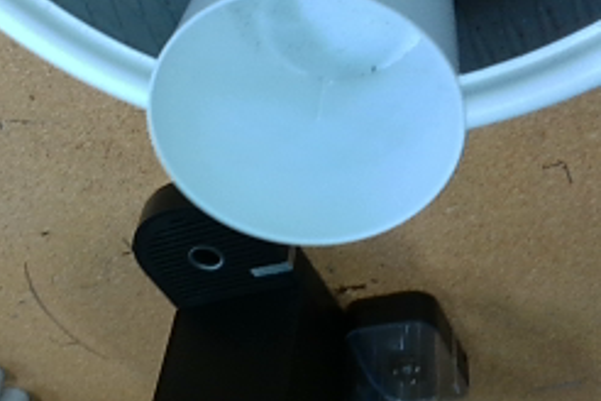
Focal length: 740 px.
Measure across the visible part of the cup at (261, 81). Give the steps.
Real span ~ 6.8 cm
Opposite edges: (152, 81), (458, 81)
Span in the image = 458 - 152 = 306 px
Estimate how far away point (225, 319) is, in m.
0.60
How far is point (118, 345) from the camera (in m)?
0.76
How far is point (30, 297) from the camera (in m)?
0.72
